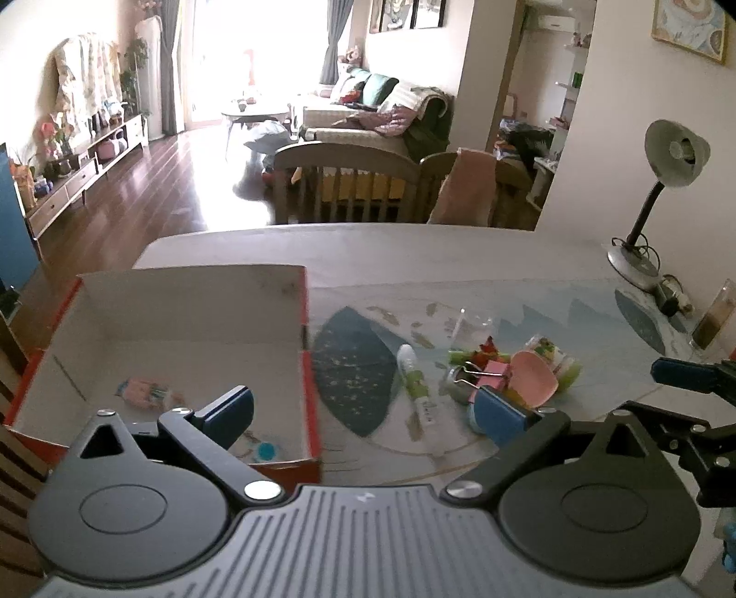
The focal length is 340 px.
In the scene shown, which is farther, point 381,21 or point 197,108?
point 197,108

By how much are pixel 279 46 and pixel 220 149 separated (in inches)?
69.48

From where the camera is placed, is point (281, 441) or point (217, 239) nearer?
point (281, 441)

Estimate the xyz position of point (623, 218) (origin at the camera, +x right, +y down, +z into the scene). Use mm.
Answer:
(877, -302, 894)

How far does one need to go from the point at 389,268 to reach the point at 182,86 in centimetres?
476.7

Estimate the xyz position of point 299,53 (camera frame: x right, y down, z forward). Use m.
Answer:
(-0.839, -3.321, 3.554)

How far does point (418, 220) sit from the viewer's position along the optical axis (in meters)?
1.107

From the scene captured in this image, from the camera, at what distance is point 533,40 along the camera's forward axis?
348.2cm

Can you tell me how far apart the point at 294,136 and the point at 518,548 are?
2880mm

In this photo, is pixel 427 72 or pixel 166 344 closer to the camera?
pixel 166 344

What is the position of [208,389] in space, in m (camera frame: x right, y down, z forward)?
(-0.170, 0.089, 0.342)

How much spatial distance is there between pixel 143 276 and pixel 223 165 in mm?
3013

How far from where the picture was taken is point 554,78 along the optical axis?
3.262m

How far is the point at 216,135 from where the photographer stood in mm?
3626

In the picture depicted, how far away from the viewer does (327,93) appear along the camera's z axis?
3819mm

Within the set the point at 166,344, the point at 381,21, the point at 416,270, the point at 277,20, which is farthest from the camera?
the point at 277,20

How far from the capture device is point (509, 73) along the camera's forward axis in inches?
66.92

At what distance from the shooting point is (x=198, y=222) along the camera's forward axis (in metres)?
2.072

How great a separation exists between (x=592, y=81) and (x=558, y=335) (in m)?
1.079

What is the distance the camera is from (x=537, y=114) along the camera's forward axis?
3856 millimetres

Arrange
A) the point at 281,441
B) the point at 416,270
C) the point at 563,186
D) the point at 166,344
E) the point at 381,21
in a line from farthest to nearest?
the point at 381,21 > the point at 563,186 > the point at 416,270 > the point at 166,344 > the point at 281,441

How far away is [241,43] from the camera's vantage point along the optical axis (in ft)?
10.720

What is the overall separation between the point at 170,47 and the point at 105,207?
8.378 feet
